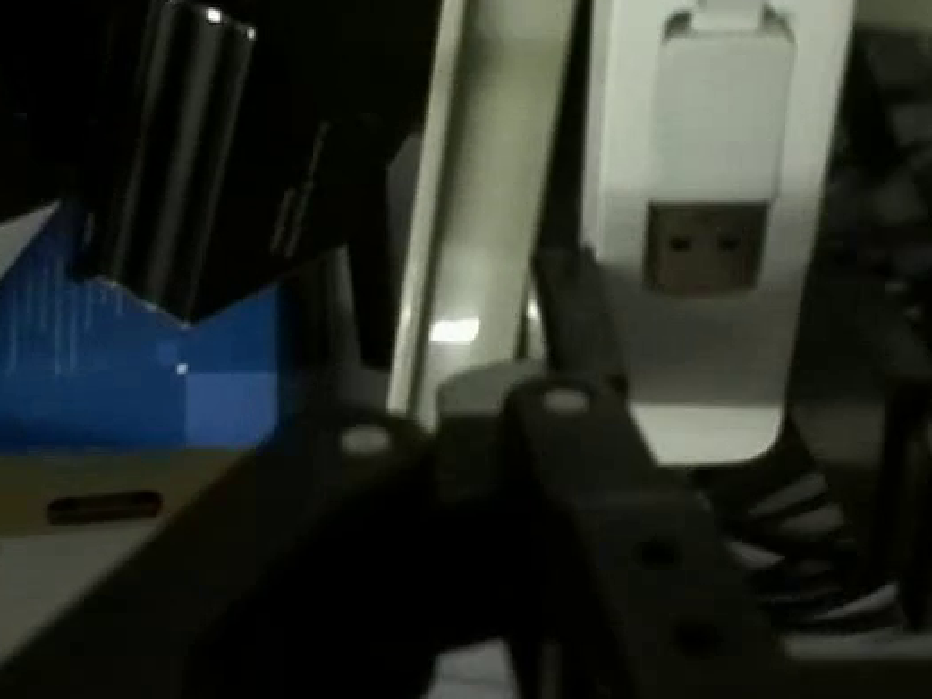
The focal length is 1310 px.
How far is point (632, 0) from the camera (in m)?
0.14
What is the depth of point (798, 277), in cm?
15.9
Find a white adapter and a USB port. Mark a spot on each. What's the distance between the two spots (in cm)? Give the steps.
White adapter: pixel (720, 49), depth ≈ 14.5 cm
USB port: pixel (703, 236), depth ≈ 15.6 cm
Offset across the image ≈ 2.0 cm
Depth offset = 15.6 − 14.5 = 1.1 cm
Straight-line distance = √(offset across the image² + depth offset²) = √(2.0² + 1.1²) = 2.3 cm
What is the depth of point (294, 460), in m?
0.11
